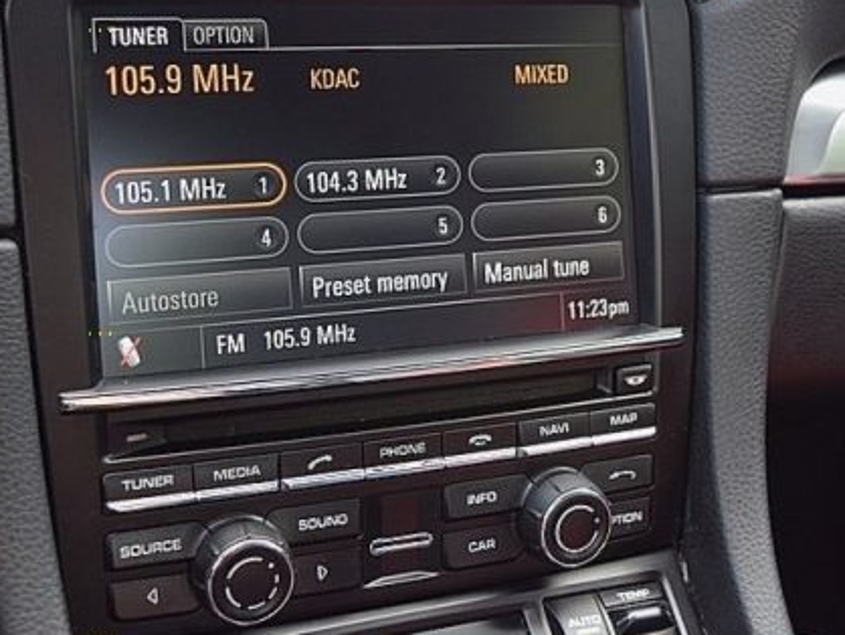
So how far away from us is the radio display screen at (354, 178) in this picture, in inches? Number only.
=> 25.0
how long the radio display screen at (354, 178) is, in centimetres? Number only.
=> 15.1
